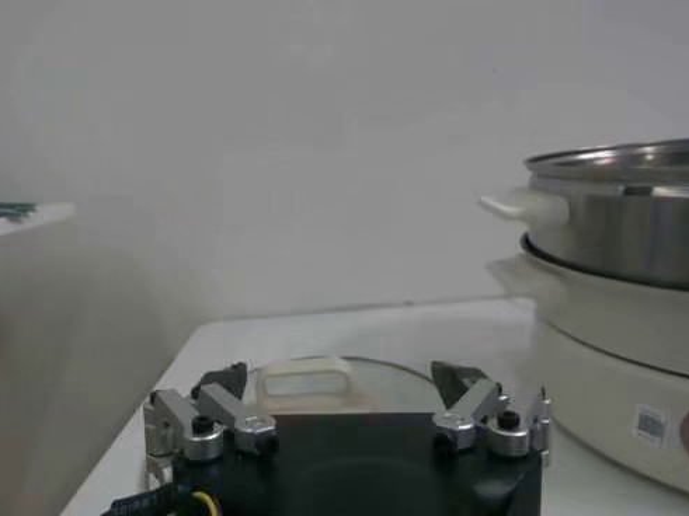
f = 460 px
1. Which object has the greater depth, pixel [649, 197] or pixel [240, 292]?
Pixel [240, 292]
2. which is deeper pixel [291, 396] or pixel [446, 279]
Pixel [446, 279]
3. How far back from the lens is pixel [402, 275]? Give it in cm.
70.3 cm
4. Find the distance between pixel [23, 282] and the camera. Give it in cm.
69.1 cm
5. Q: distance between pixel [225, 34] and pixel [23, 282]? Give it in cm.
49.0 cm
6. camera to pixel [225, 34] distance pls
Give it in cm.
61.5 cm
